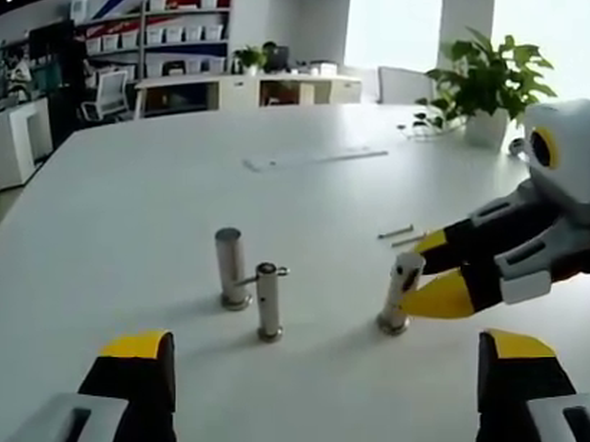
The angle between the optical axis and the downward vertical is 60 degrees.
